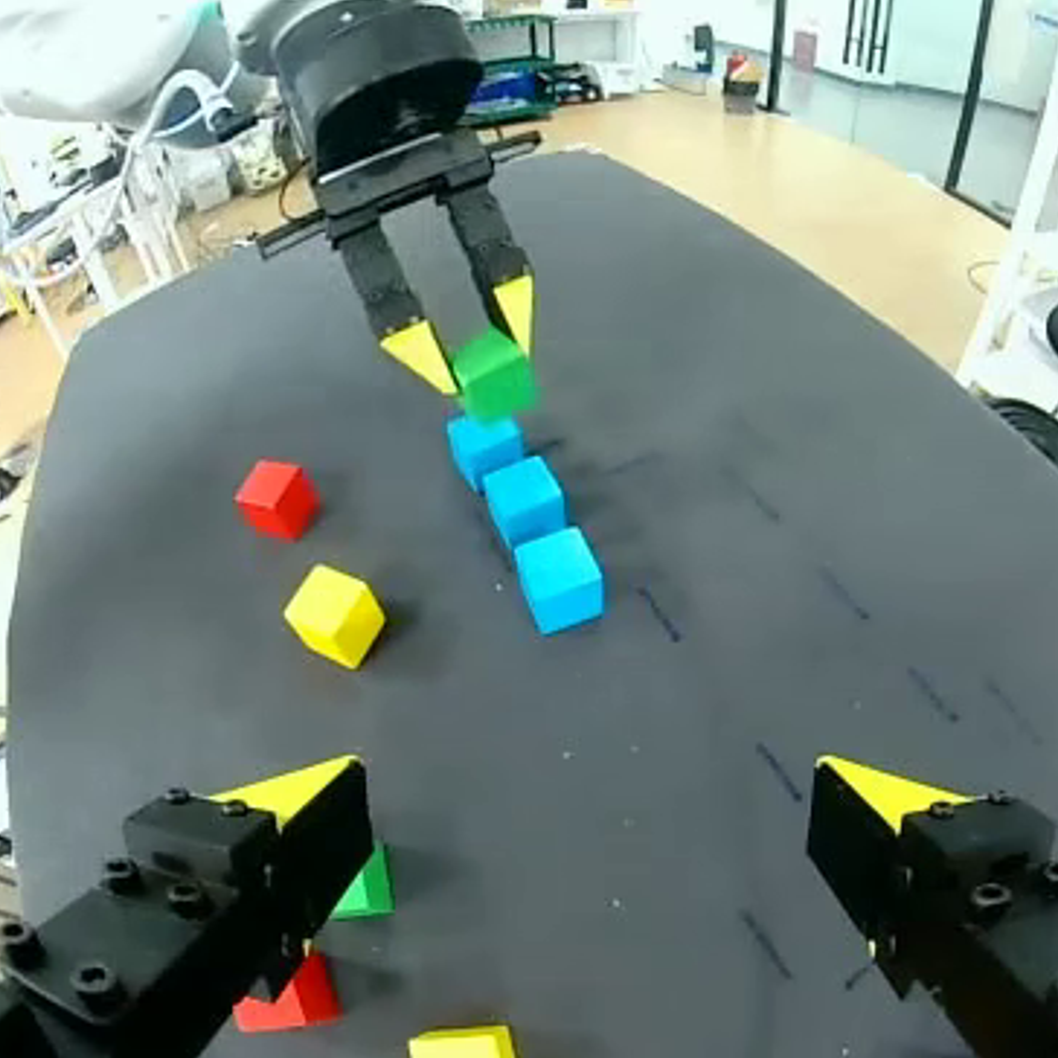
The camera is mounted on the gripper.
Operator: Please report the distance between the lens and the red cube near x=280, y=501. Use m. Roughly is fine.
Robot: 0.29 metres
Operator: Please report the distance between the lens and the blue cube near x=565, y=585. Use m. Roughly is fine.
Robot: 0.25 metres
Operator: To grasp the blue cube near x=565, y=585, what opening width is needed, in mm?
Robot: 34 millimetres
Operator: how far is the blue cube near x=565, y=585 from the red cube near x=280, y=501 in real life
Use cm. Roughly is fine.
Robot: 16 centimetres
